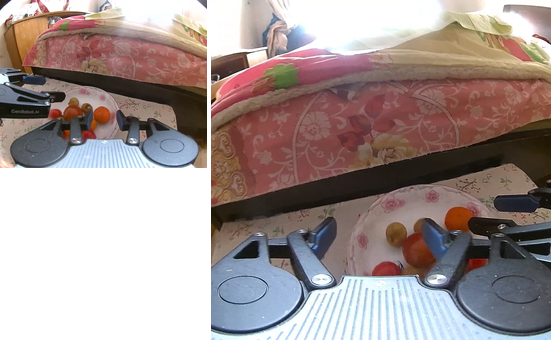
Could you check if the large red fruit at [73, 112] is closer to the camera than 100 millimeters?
no

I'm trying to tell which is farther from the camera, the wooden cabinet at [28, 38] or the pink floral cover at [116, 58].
wooden cabinet

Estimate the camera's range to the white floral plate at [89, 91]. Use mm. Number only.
259

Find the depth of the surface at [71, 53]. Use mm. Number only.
276

